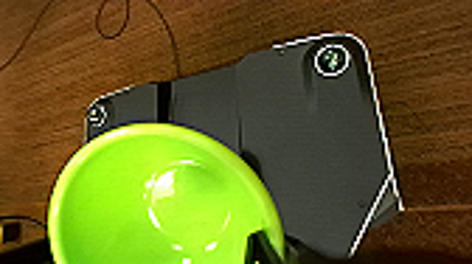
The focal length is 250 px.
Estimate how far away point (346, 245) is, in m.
0.365
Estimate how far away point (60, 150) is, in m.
1.011
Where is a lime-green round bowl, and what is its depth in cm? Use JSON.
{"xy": [161, 200], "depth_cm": 17.0}
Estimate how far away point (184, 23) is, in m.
0.777
